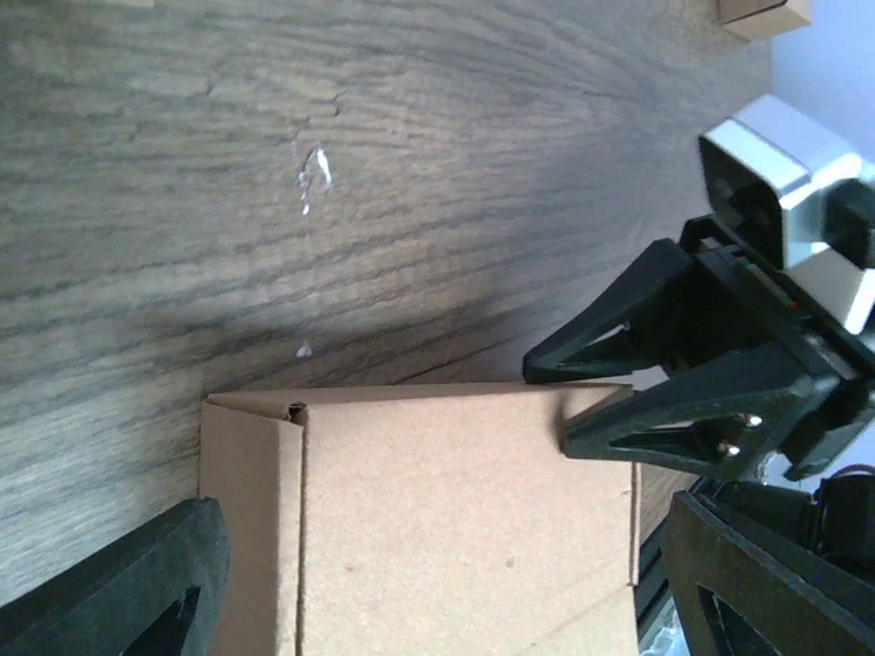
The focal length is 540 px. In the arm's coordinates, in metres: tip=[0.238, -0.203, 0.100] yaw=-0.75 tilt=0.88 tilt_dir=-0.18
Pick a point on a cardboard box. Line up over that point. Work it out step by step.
Cardboard box: pixel (408, 520)
Spot straight below the gripper: (318, 482)
Gap right in the picture ≈ 0.028 m
Gap up in the picture ≈ -0.016 m
Picture right, in the arm's axes = (cos(yaw), sin(yaw)) = (cos(-0.75), sin(-0.75)) = (0.732, -0.682)
Picture up, in the arm's axes = (-sin(yaw), cos(yaw)) = (0.682, 0.732)
Move = gap right × picture right + gap up × picture up = 0.028 × (0.732, -0.682) + (-0.016) × (0.682, 0.732) = (0.010, -0.031) m
Target = tip + move = (0.238, -0.203) + (0.010, -0.031) = (0.248, -0.234) m
Distance to move = √(0.010² + (-0.031)²) = 0.033 m
Lined up before moving (within 0.02 m)? 0.033 ≥ 0.02, so no
